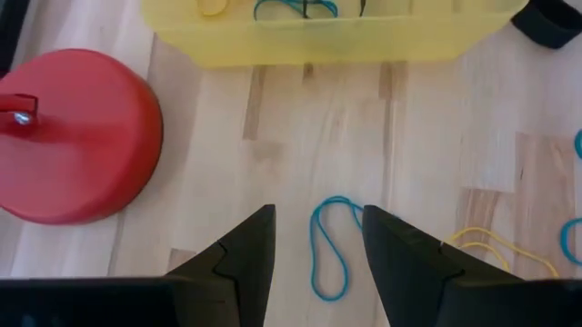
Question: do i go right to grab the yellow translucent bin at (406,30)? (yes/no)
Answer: Yes.

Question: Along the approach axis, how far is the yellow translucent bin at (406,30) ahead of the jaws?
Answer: 12.1 cm.

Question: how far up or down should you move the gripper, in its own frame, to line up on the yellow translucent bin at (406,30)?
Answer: Up by 7.4 cm.

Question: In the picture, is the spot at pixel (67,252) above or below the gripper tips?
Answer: Below.

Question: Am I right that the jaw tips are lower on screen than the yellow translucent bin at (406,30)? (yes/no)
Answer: Yes.

